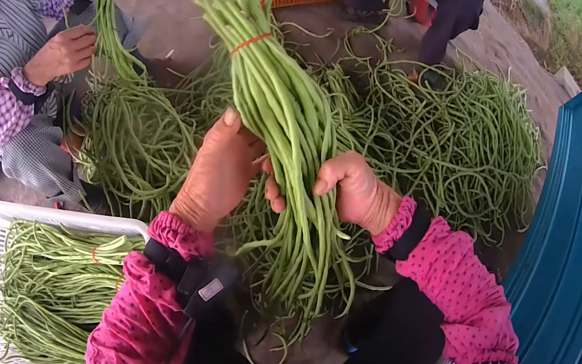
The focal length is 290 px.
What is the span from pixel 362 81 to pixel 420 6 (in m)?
0.489

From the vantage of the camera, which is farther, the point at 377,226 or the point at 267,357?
the point at 267,357

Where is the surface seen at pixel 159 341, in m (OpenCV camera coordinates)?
(-0.128, 0.176, 0.250)

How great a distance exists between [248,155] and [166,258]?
149 mm

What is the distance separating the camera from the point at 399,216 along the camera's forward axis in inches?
11.77

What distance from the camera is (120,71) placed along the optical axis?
22.10 inches

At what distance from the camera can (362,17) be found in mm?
985

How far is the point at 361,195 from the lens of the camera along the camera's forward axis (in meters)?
0.303

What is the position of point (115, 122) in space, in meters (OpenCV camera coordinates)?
(-0.444, -0.149, 0.620)

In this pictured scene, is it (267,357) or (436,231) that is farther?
(267,357)

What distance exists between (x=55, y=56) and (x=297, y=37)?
2.697 ft

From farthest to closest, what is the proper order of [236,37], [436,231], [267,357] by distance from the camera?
[267,357] > [436,231] > [236,37]

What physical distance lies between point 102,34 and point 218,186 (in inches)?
18.86

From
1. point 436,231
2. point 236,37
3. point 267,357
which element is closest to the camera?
point 236,37

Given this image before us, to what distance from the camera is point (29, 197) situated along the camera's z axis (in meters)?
0.683

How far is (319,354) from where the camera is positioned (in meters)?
0.666

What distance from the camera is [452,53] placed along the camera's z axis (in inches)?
40.53

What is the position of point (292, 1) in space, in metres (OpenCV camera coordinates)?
(0.045, -0.723, 1.004)

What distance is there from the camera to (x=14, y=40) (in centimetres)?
37.5

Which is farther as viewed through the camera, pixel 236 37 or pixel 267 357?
pixel 267 357

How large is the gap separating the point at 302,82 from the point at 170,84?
30.75 inches

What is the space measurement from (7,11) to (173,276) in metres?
0.744

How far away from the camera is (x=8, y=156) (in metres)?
0.346
